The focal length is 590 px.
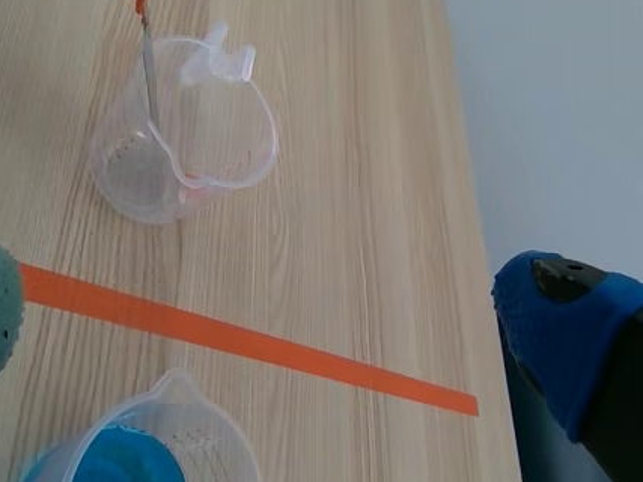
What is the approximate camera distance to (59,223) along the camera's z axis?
0.338m

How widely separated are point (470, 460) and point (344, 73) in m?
0.400

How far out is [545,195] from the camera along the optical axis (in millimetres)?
1189

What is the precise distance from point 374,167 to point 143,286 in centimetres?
30.1

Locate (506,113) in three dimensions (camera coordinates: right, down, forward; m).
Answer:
(0.357, -0.245, 1.145)

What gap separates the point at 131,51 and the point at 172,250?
15.2 centimetres

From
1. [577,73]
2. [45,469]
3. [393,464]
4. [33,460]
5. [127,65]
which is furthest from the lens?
[577,73]

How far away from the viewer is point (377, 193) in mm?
580

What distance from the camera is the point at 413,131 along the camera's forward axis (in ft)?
2.226

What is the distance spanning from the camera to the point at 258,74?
51.4 cm

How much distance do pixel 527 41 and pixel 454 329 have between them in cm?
69.9

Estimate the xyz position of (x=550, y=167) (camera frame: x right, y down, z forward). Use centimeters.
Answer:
(44.7, -14.2, 115.7)

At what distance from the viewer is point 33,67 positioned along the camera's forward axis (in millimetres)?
362

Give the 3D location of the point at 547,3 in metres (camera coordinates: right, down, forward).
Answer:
(0.392, -0.412, 1.031)

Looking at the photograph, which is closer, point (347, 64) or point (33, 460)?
point (33, 460)

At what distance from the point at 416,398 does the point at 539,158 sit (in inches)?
31.09

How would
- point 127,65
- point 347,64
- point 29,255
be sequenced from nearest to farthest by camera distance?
point 29,255
point 127,65
point 347,64

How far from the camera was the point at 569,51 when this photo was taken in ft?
3.418

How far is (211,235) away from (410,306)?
0.222 meters

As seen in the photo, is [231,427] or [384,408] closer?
[231,427]

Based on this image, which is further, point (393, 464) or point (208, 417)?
point (393, 464)

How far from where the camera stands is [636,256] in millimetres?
1147

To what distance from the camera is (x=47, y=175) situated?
13.51 inches
